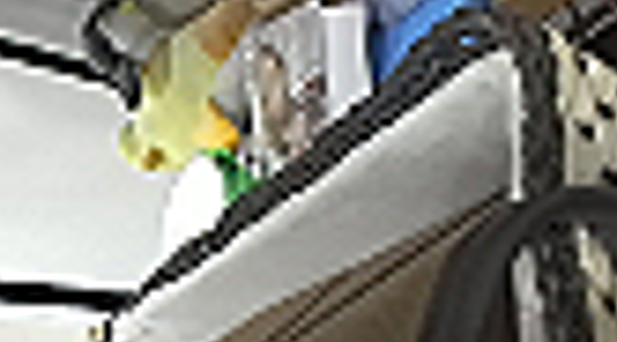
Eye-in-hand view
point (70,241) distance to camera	1.530 m
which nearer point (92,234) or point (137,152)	Point (137,152)
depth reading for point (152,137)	0.875 m
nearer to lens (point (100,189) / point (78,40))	Point (78,40)
